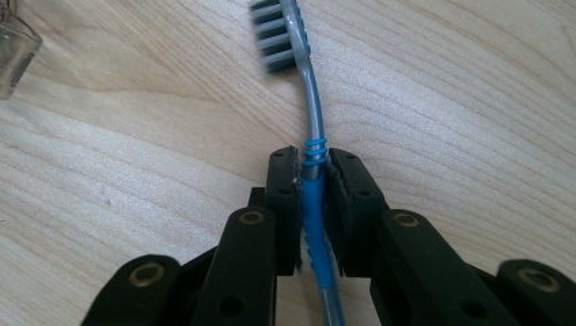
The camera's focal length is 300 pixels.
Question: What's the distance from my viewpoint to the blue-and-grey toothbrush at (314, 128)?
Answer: 9.3 centimetres

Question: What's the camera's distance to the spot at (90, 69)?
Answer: 11.2 centimetres

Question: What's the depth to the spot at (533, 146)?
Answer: 11.4 centimetres

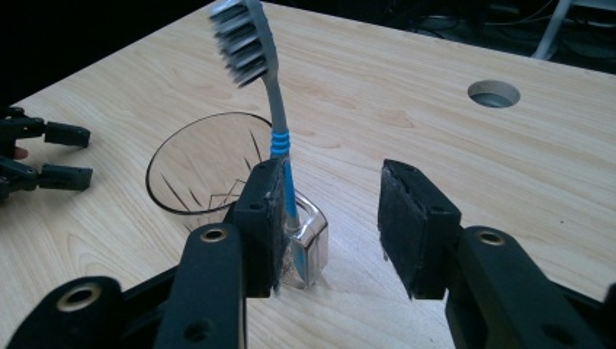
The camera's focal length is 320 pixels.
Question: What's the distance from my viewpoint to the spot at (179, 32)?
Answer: 54.6 centimetres

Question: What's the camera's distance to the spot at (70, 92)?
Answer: 45.8 centimetres

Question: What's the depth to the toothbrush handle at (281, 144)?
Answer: 12.5 centimetres

